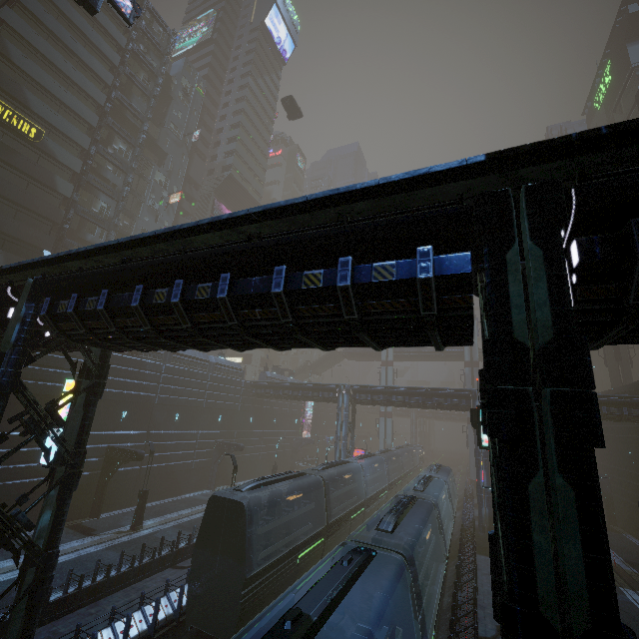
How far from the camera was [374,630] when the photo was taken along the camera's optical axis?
7.90 m

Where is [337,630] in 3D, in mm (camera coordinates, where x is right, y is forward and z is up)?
(479, 8281, -8061)

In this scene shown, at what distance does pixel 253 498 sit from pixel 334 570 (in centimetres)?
1016

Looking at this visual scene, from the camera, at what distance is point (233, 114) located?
5722cm

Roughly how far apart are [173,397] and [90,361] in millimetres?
20831

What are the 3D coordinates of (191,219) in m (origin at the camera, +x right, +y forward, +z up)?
(-21.17, 52.72, 16.56)

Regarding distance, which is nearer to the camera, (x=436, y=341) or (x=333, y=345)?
(x=436, y=341)

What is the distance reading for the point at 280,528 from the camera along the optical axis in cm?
1945

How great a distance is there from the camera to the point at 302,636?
5.18 m

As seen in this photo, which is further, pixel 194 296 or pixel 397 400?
pixel 397 400

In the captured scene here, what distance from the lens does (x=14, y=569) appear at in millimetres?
15828

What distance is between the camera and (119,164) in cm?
4000

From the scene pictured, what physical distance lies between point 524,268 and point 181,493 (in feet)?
116

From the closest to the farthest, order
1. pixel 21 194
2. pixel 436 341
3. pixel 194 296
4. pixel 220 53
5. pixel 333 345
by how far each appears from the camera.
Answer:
pixel 436 341
pixel 194 296
pixel 333 345
pixel 21 194
pixel 220 53

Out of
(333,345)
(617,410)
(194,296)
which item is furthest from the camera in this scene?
(617,410)

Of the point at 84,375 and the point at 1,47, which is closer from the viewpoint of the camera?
the point at 84,375

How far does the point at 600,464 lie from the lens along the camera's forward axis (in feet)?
121

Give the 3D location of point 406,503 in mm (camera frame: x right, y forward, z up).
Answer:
(3841, 14047, -8099)

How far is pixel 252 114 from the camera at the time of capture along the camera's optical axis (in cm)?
5872

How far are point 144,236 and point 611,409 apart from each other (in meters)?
35.2

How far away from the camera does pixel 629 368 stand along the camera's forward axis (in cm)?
3994

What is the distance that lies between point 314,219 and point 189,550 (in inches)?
829

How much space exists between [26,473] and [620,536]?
4897cm
